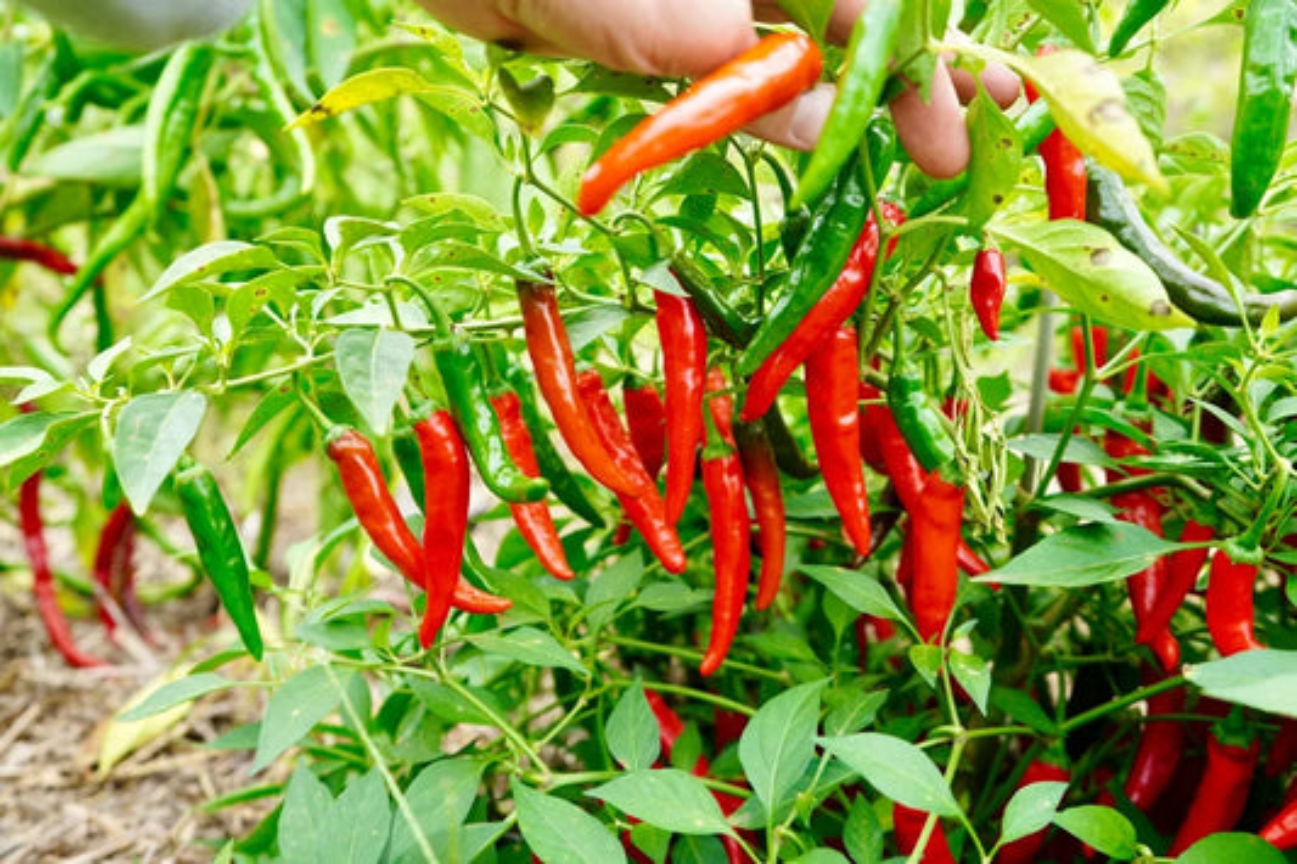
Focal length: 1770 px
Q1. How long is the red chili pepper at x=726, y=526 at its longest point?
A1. 3.8in

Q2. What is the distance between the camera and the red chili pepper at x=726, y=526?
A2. 22.4in

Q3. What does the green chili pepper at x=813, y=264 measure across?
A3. 0.5in

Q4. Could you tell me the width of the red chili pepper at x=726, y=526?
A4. 0.5in

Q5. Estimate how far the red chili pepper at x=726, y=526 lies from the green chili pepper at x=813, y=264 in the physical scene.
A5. 4.5in

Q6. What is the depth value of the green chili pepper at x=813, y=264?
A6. 19.1in

